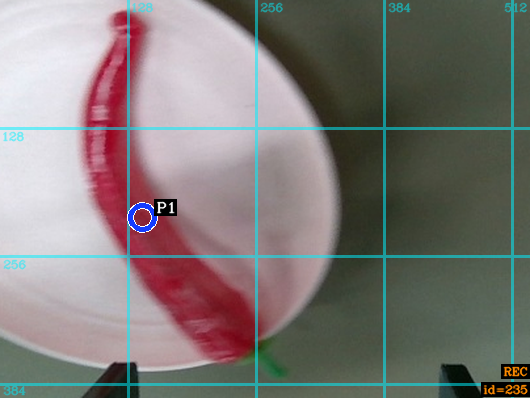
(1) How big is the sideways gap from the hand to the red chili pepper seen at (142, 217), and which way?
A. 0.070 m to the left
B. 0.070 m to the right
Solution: A.
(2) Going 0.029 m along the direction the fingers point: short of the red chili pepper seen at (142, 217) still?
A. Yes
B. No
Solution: A.
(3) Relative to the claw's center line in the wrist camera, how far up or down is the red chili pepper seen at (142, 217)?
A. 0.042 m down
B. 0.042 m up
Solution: B.
